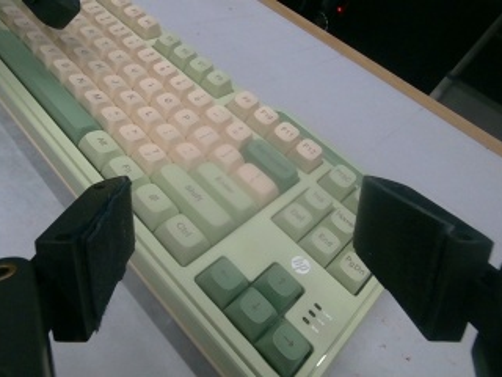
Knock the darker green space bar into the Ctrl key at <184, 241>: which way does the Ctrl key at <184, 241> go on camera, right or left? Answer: Right.
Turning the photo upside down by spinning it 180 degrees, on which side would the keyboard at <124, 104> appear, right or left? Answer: Right.
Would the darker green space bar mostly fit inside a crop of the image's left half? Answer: Yes.
